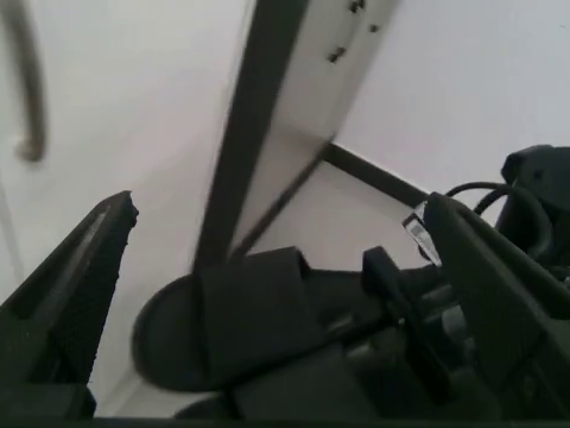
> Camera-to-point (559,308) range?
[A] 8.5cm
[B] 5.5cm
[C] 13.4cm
A
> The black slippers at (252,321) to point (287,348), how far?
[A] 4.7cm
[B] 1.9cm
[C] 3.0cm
C
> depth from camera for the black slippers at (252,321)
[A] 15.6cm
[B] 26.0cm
B
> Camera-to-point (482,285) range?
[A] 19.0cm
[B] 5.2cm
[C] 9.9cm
C
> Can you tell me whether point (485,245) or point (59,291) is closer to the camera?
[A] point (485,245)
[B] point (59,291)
B
